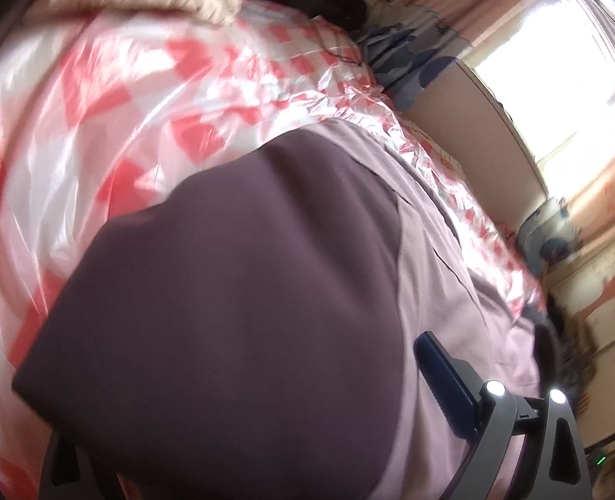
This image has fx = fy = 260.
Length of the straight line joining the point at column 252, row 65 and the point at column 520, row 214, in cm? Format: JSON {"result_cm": 137.3}
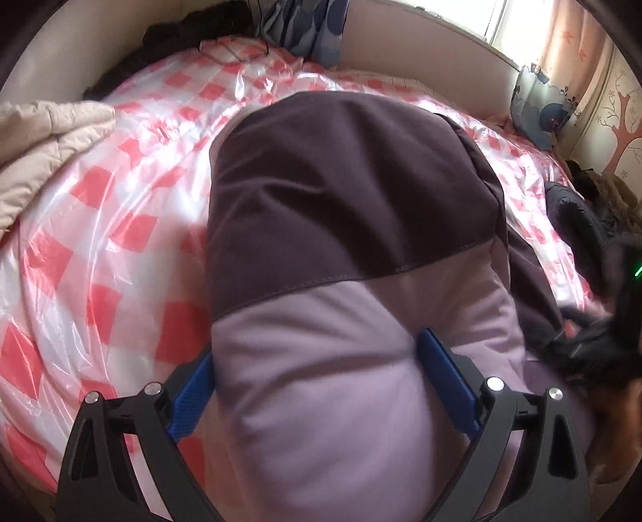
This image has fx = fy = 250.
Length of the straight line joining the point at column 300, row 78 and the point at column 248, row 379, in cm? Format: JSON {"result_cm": 67.1}
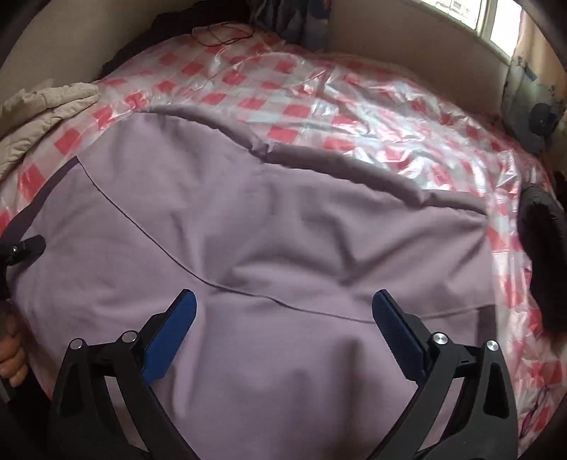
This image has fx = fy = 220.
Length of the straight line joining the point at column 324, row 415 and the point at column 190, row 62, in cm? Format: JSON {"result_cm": 83.8}
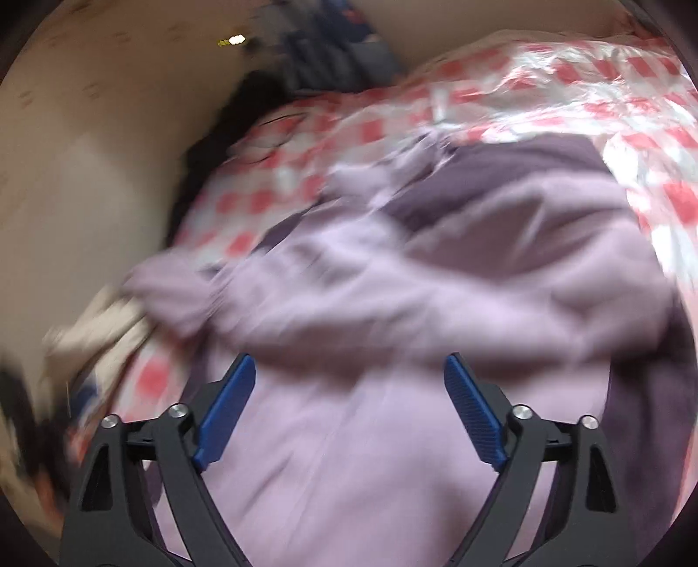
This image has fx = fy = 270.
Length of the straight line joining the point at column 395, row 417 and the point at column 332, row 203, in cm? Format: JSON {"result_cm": 31.3}
